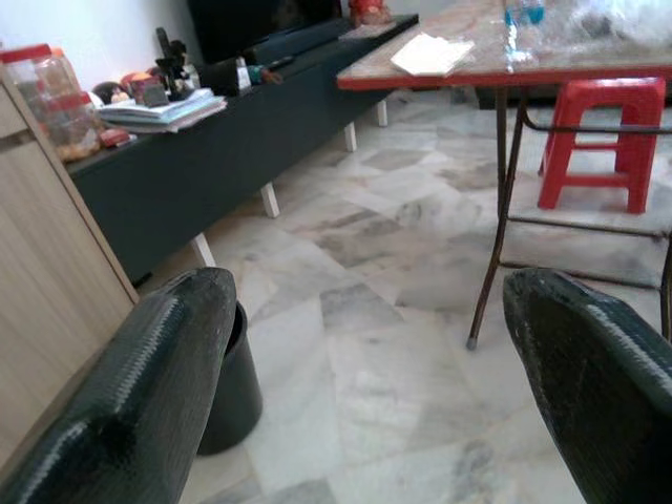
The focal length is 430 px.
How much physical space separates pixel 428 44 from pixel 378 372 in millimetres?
761

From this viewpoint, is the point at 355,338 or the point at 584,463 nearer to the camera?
the point at 584,463

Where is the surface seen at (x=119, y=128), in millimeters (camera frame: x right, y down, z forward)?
(-640, -353, 1213)

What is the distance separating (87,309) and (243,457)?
0.472 m

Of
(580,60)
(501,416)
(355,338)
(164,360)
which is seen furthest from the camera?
(355,338)

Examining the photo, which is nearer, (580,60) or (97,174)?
(580,60)

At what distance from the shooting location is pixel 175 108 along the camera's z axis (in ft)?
3.826

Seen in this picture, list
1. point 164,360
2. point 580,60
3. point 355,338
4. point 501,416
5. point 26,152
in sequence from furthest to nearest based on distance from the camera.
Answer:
point 355,338 → point 501,416 → point 26,152 → point 580,60 → point 164,360

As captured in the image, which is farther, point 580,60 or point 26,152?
point 26,152

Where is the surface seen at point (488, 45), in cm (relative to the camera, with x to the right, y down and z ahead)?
(25.1, -34.9, 71.7)

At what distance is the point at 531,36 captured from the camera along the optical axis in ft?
2.021

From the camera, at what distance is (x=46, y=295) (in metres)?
0.838

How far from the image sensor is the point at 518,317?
0.312 ft

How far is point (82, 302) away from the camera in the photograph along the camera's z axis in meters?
0.900

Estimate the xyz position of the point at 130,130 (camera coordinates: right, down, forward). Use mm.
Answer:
(-597, -341, 1195)

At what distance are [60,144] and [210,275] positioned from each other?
3.868 feet

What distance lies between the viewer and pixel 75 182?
3.239ft

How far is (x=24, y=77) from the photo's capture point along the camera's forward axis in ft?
3.131

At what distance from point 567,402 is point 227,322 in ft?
0.237

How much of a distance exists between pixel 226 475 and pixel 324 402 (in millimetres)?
267

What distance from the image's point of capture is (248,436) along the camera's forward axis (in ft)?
3.222

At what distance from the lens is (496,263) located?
1.147 metres
